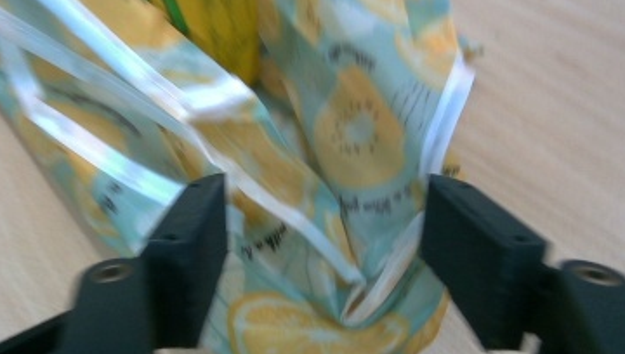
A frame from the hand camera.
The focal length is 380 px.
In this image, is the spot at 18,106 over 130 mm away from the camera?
yes
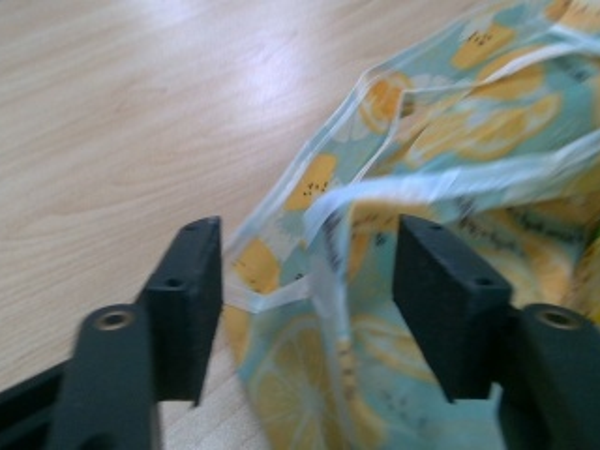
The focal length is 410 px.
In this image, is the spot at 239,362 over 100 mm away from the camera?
yes
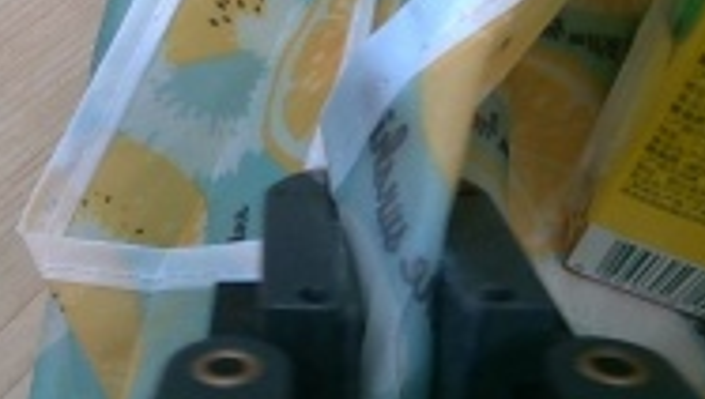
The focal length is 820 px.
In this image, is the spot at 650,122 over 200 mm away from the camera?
no
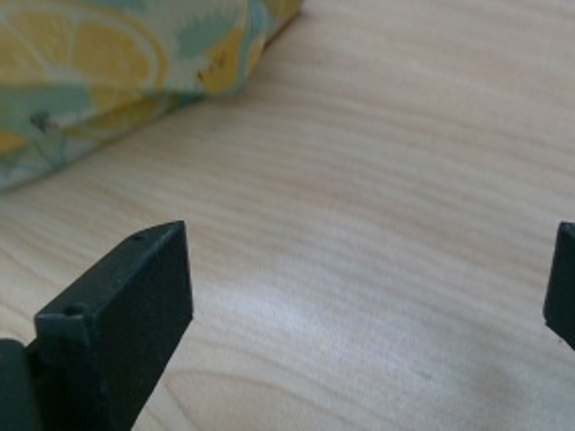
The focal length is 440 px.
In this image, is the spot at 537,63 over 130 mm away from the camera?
yes
